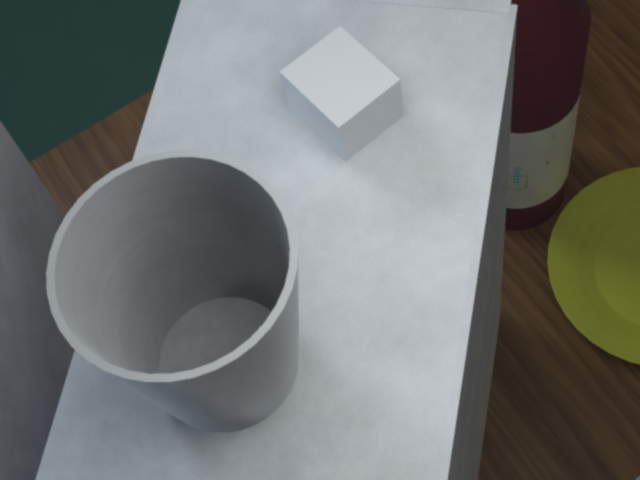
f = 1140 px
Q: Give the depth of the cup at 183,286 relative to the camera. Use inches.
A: Depth: 19.4 inches.
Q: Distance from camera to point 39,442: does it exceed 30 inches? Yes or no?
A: no
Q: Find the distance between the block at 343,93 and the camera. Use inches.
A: Somewhere near 20.3 inches.
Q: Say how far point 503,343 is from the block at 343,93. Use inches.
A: I get 17.5 inches.
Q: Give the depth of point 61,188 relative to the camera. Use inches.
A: 40.5 inches from the camera.
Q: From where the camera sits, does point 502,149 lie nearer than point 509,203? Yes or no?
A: yes
